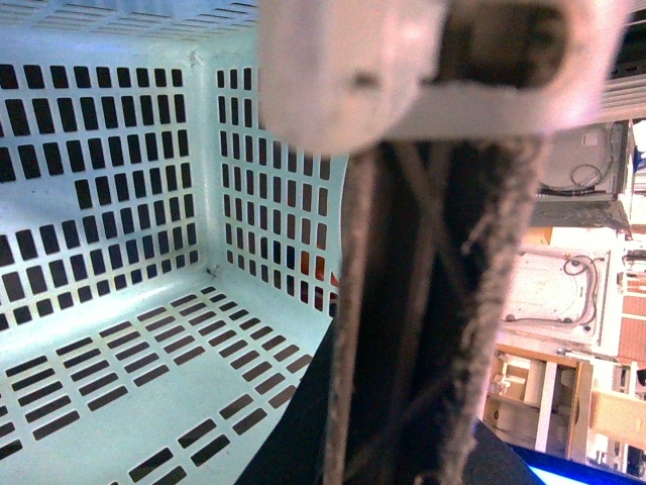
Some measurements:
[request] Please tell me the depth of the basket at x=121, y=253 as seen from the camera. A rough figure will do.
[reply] ~32 cm
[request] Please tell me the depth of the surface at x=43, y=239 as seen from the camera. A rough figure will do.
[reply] ~28 cm
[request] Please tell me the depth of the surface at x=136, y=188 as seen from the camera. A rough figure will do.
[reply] ~31 cm
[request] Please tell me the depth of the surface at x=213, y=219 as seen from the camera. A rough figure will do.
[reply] ~36 cm
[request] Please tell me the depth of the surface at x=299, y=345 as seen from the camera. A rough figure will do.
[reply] ~30 cm
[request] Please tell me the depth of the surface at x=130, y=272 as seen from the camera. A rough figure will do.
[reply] ~33 cm
